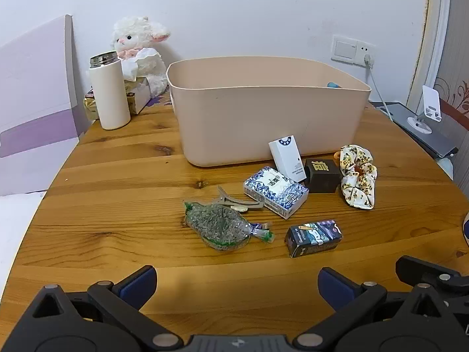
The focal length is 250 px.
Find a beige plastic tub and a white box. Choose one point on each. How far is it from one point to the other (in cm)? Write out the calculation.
Beige plastic tub: at (233, 105), depth ~ 26.3 cm
White box: at (282, 195), depth ~ 27.2 cm
Gap across the image ~ 11.8 cm
Depth gap = 27.2 - 26.3 = 0.9 cm
Total distance = sqrt(gap across the image**2 + depth gap**2) = sqrt(11.8**2 + 0.9**2) = 11.8 cm
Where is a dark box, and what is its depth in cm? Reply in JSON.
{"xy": [313, 237], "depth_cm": 23.0}
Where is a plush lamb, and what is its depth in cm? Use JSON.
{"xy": [136, 36], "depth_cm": 44.9}
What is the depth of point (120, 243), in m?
0.245
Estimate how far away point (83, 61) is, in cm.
53.6
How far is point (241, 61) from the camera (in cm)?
40.4
